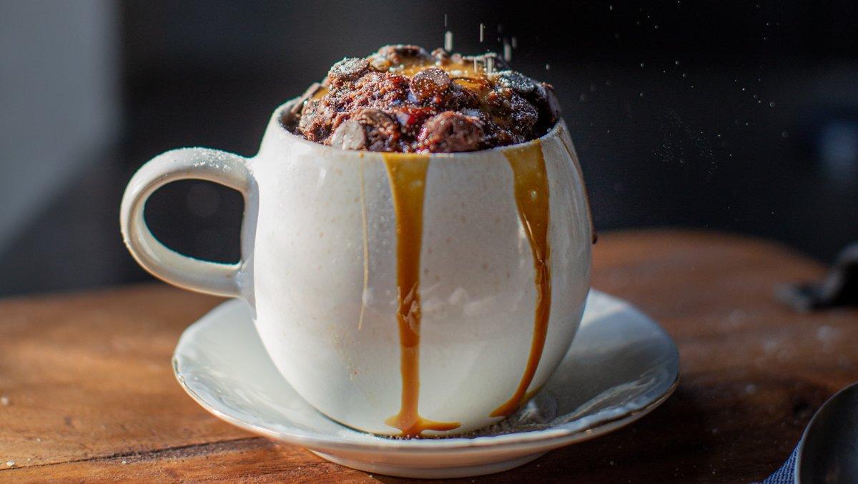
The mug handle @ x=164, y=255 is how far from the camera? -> 40.8 centimeters
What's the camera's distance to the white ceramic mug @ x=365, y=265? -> 36.8 centimeters
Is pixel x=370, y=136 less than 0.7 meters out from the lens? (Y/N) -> Y
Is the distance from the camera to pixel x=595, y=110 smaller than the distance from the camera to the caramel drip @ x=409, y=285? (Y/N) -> N
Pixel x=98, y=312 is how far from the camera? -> 51.7 centimeters
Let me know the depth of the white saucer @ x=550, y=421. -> 40.4 centimeters
